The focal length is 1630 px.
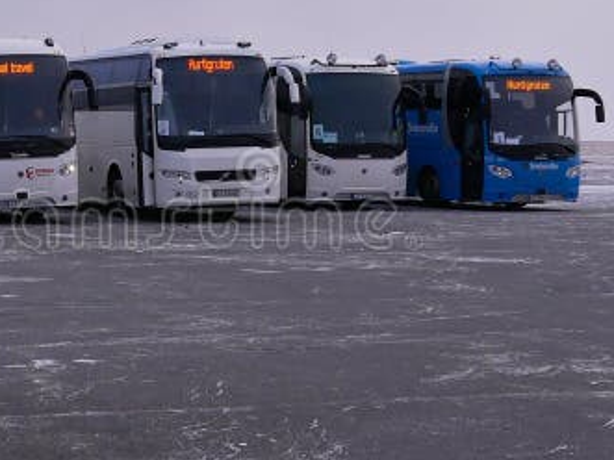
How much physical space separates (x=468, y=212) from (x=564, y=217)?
2.90m

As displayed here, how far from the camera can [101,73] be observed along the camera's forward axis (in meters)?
33.7

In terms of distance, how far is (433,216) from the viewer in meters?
33.6

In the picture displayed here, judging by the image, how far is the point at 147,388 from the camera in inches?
448

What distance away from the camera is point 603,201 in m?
40.4

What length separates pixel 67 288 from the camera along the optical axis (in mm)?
17998

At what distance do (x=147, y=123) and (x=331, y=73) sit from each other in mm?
5811

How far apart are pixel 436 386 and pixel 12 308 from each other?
5810 mm

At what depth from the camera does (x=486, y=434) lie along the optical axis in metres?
9.93

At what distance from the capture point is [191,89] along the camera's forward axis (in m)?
30.4

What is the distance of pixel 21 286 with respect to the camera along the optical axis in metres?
18.2

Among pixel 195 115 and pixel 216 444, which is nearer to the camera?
pixel 216 444

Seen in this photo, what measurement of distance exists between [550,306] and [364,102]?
18.4 metres

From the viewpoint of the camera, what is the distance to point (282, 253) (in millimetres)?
23345

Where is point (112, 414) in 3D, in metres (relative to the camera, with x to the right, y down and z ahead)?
(-1.24, 1.18, 10.39)

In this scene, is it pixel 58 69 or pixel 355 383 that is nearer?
pixel 355 383

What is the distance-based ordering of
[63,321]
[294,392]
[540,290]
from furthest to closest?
1. [540,290]
2. [63,321]
3. [294,392]

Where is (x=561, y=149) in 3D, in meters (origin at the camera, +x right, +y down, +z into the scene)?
(5.38, -1.72, 35.38)

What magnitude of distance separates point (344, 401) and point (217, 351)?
8.09 ft

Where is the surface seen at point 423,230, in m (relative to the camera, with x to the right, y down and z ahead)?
(2.01, 0.01, 28.52)

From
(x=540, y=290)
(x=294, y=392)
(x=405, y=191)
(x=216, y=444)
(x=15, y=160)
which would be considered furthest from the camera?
(x=405, y=191)

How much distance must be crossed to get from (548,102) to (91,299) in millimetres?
20217

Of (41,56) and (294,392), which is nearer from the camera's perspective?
(294,392)
